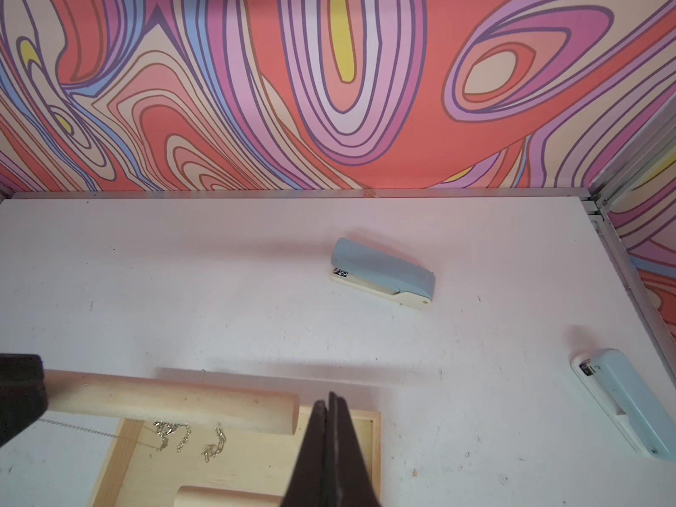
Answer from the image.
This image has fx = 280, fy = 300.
| range to the surface at (x=365, y=418) | 33.5cm |
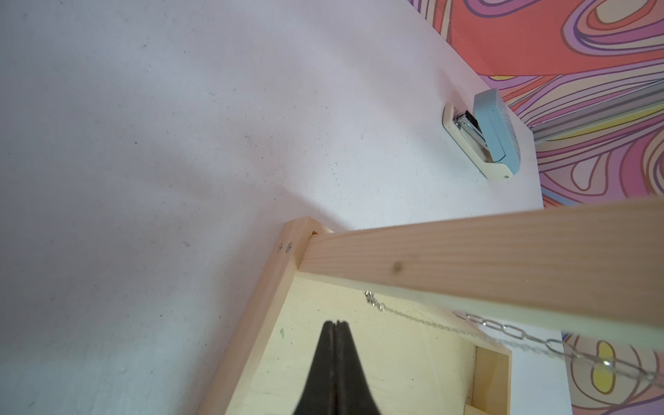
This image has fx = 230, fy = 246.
| range to the surface at (x=319, y=60) | 21.6cm |
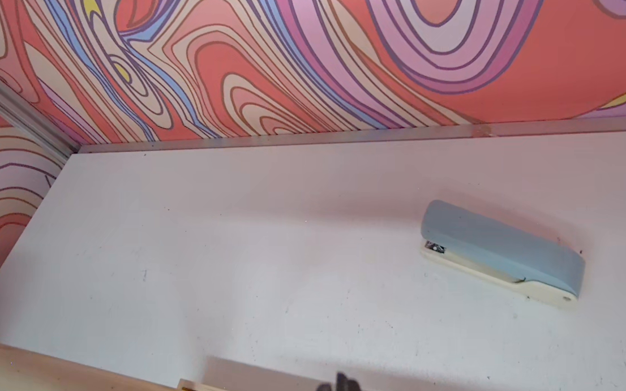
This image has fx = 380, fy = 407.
| range to the surface at (x=469, y=326) | 36.8cm |
